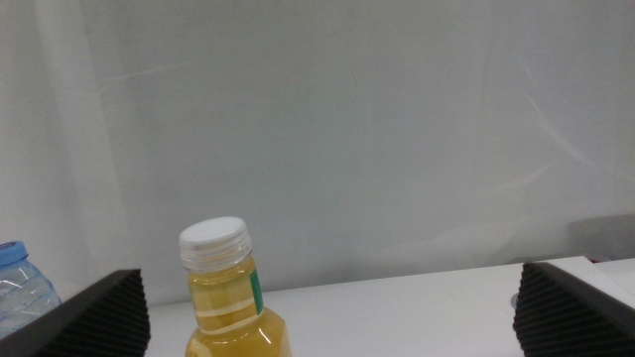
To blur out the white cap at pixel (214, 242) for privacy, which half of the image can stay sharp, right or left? Right.
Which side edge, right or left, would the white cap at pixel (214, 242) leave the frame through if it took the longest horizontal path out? Right.
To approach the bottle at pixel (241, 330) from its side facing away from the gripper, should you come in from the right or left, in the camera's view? Left.
